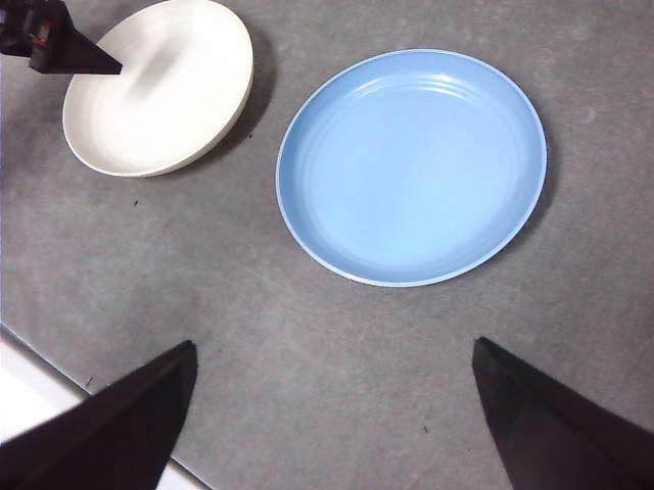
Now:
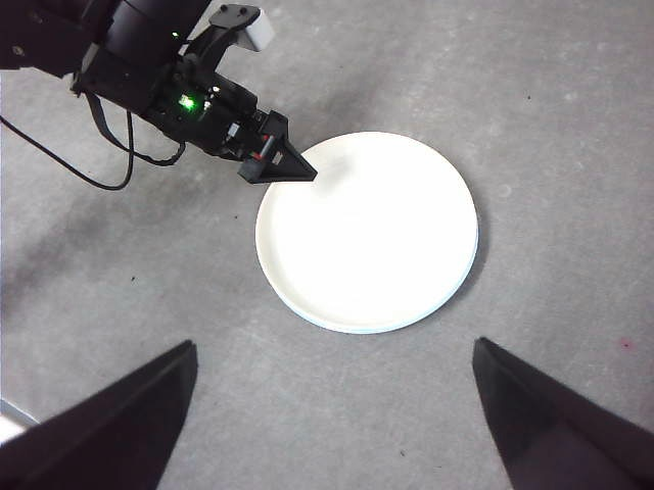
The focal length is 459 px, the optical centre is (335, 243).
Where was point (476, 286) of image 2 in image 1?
[536, 237]
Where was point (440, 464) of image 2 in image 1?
[470, 447]
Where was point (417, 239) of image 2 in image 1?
[466, 174]
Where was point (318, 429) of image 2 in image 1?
[330, 391]
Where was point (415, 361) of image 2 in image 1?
[450, 324]
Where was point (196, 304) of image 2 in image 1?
[203, 237]
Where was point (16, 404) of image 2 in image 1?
[16, 331]
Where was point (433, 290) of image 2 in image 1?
[481, 240]
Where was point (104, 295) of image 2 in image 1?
[105, 220]
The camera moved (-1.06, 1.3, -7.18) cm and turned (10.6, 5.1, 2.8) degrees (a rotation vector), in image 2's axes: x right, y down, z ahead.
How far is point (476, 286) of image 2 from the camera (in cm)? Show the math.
Match in image 1: (536, 237)
Lens distortion: small
Corrected for the turn = (536, 237) rotated by (-10.6, -5.1, -2.8) degrees = (493, 313)
Shift in y = 313 - 286 = 27 px
Pixels from centre = 313 - 243 = 70 px
Depth = (focal length * move down - pixels from centre * move ahead) / shift = (459 * 1.3 - 70 * (-7.18)) / 27 = (596.7 - (-502.6)) / 27 = 1099.3 / 27 = 40.7 cm
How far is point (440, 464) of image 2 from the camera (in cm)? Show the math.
Match in image 1: (470, 447)
Lens distortion: small
Corrected for the turn = (470, 447) rotated by (-10.6, -5.1, -2.8) degrees = (451, 546)
Shift in y = 546 - 464 = 82 px
Pixels from centre = 546 - 243 = 303 px
Depth = (focal length * move down - pixels from centre * move ahead) / shift = (459 * 1.3 - 303 * (-7.18)) / 82 = (596.7 - (-2175.54)) / 82 = 2772.24 / 82 = 33.8 cm
